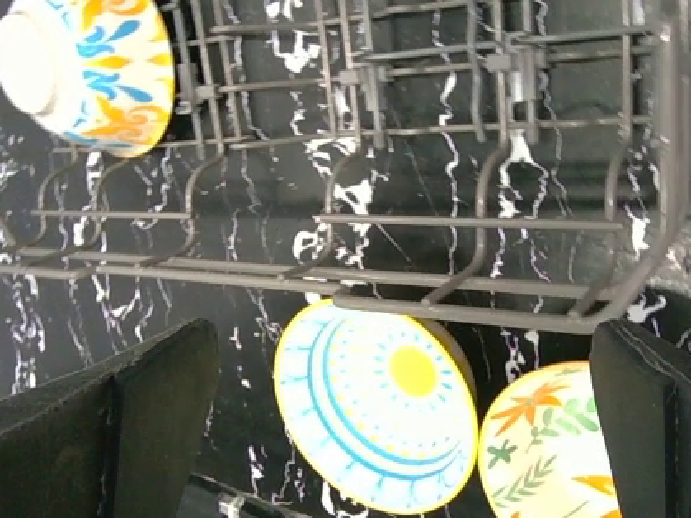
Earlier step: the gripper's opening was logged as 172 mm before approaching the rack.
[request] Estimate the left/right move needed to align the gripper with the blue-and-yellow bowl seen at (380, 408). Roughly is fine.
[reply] Left 1 inch.
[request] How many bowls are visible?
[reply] There are three bowls.
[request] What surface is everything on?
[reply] A black, white-veined marble-look surface
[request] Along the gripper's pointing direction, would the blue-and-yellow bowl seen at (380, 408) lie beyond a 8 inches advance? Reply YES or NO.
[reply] NO.
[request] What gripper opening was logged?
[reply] 172 mm
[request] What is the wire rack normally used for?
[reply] It is used to hold dishes while they are washed or dried.
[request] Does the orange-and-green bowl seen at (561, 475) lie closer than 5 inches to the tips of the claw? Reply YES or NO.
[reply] NO.
